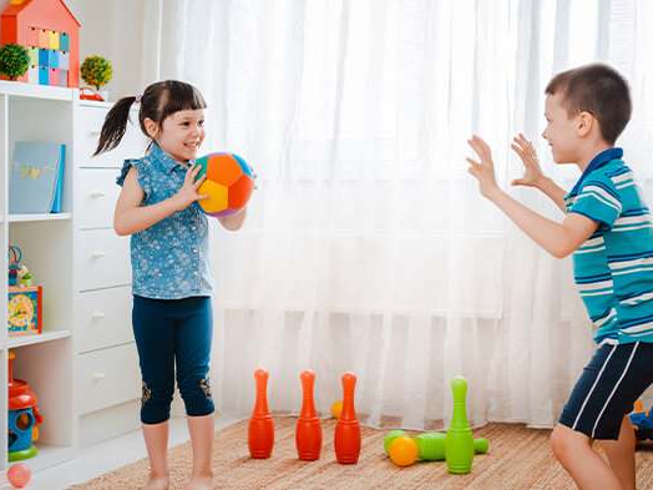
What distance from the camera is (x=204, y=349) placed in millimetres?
2665

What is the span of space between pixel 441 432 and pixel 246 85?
133 centimetres

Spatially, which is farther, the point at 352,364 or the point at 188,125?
the point at 352,364

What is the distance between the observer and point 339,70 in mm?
3500

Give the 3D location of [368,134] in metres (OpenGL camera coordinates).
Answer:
(0.14, 0.36, -3.49)

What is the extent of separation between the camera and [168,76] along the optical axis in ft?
12.1

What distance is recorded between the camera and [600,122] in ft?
7.18

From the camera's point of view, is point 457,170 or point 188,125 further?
point 457,170

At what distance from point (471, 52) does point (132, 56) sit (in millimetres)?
1201

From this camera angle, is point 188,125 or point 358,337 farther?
point 358,337

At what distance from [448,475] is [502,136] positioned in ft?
3.65

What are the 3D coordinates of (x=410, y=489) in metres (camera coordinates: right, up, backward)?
(0.21, -0.62, -2.69)

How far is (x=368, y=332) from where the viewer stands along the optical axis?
3.50 meters

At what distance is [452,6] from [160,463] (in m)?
1.70

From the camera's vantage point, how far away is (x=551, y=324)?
331cm

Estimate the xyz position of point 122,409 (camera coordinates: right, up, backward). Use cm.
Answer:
(-66, -53, -344)

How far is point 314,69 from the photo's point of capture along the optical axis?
3548mm

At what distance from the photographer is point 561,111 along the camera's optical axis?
2.21m

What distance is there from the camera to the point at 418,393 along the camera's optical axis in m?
3.40

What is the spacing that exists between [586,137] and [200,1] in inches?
72.7

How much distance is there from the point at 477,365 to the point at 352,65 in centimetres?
106
